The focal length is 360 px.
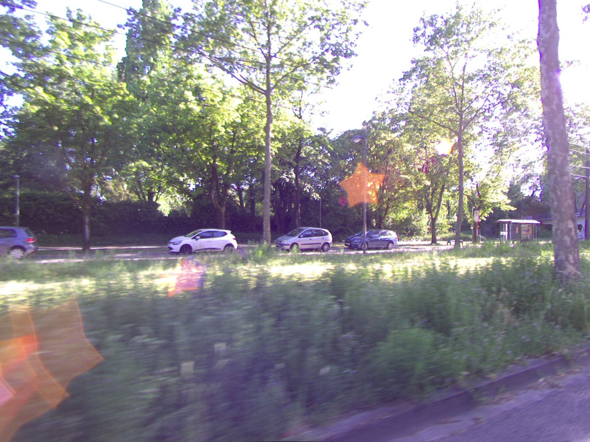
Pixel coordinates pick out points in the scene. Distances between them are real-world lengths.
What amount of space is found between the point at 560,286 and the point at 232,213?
101 ft

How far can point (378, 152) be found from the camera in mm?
33890

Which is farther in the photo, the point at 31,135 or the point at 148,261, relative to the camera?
the point at 31,135

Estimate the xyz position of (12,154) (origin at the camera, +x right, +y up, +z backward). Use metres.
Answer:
(-24.68, 5.58, -31.52)

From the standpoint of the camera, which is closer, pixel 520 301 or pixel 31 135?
pixel 520 301

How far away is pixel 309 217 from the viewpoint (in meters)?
36.6

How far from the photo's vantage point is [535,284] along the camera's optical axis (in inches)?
228

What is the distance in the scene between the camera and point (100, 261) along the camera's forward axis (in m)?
11.0

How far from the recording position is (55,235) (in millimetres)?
25850

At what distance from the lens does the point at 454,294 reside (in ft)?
14.2

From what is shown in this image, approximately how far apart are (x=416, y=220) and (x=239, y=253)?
3573 centimetres

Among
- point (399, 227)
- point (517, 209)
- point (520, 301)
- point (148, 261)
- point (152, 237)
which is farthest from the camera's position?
point (517, 209)

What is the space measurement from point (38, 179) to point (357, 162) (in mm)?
28010

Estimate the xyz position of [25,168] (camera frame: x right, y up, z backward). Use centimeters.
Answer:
(-2227, 415, -2984)

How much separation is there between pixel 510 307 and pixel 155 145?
1094 inches

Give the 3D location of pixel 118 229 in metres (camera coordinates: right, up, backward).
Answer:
(-14.25, -0.64, -29.12)

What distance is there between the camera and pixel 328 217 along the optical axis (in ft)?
123

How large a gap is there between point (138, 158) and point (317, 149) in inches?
528

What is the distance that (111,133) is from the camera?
64.8 feet

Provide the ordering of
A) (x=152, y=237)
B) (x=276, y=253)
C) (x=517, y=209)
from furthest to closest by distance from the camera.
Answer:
(x=517, y=209) > (x=152, y=237) > (x=276, y=253)

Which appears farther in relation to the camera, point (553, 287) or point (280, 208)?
point (280, 208)

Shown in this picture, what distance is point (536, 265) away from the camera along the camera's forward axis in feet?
21.2

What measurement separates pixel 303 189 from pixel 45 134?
21.5 meters
